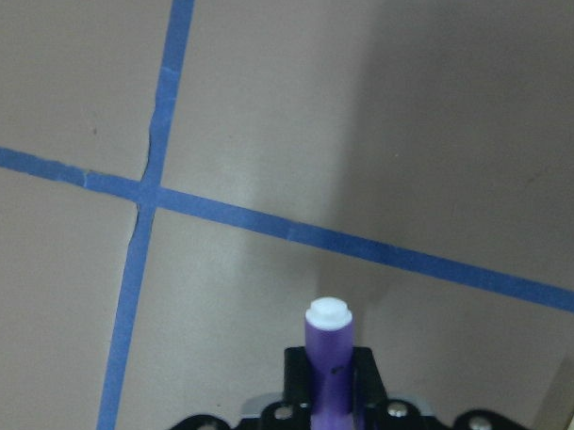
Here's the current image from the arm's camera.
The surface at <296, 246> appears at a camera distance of 21.1 cm.
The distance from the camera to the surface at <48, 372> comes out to 23.4 cm.
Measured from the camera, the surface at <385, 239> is 20.6 cm away.
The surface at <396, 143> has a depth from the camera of 19.9 cm.
